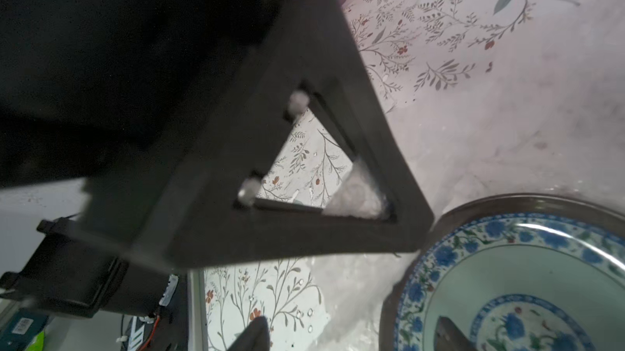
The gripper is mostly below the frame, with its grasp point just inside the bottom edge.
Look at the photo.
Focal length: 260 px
(1) left or right of the gripper, the plate at pixel 584,303?
Solution: right
(2) What's the along-axis gap between the gripper tips and the plate at pixel 584,303? Roughly is fine. Write numbers in words.
Solution: three centimetres
